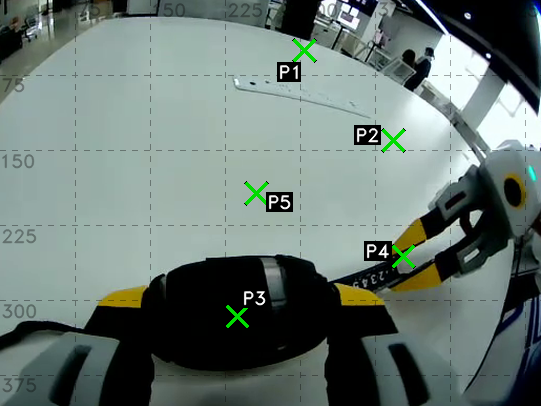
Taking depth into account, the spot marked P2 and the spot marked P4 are 27.3 centimeters apart.
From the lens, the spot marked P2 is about 38.9 centimeters away.
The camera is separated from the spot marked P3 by 7.8 centimeters.
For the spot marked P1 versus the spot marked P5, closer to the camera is the spot marked P5.
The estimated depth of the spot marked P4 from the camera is 21.5 centimeters.
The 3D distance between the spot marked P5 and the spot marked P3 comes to 13.2 centimeters.
